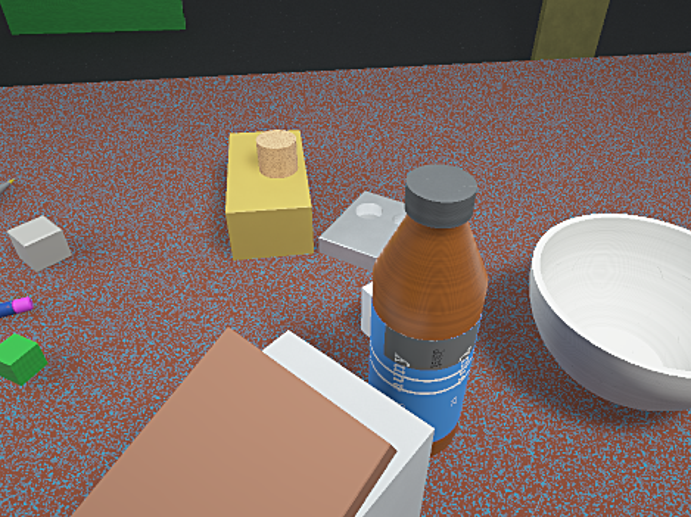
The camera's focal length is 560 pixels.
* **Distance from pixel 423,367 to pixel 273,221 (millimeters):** 208
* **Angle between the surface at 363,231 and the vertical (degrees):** 90
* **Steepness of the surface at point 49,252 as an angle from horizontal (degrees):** 90
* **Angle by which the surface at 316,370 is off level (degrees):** 0
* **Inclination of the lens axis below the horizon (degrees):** 40
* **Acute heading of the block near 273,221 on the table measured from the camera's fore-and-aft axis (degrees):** 8
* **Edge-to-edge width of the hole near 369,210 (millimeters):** 24
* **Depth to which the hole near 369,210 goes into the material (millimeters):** 12
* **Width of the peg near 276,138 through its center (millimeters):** 32
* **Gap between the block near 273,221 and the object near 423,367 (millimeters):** 143
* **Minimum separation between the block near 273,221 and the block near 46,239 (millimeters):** 123
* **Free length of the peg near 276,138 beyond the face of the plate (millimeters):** 27
